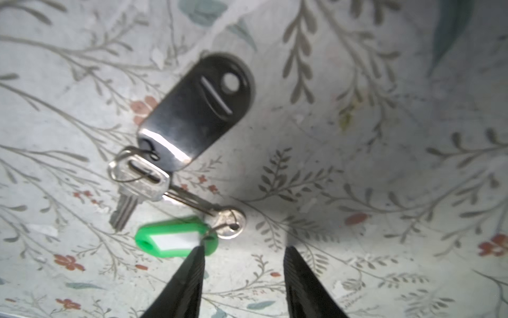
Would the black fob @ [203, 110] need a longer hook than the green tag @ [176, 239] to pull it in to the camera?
No.
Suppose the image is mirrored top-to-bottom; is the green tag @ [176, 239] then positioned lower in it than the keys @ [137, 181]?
No.
